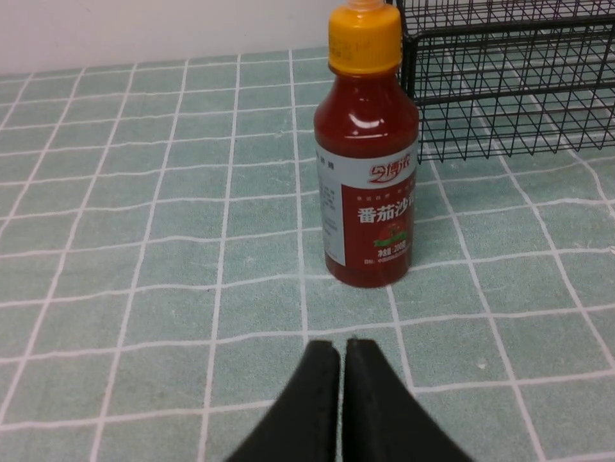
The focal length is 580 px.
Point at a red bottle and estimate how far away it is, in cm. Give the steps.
Position in the image: (367, 120)
Edge pixels: (317, 143), (416, 143)
Span in the image = 416 - 317 = 99 px
True span ≈ 4.6 cm
Depth = focal length · true span / span in the image = 580 · 4.6 / 99 = 26.9 cm
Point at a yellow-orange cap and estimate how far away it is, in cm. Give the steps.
Position in the image: (364, 27)
Edge pixels: (328, 37), (400, 37)
Span in the image = 400 - 328 = 72 px
True span ≈ 3.0 cm
Depth = focal length · true span / span in the image = 580 · 3.0 / 72 = 24.2 cm
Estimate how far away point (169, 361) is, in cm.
28.7
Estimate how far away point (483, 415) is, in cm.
25.6
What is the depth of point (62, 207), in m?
0.39
